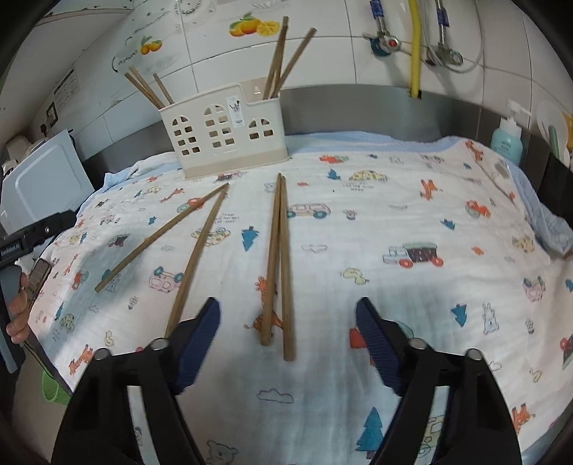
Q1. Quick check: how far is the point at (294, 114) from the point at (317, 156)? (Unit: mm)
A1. ~121mm

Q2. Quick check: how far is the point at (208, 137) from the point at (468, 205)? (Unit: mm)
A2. ~384mm

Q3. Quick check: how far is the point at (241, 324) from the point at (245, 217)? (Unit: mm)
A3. ~128mm

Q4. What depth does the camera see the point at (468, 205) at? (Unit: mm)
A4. ~204mm

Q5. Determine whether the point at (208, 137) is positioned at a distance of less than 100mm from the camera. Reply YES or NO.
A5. NO

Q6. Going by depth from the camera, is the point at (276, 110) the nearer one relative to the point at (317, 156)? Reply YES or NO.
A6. YES

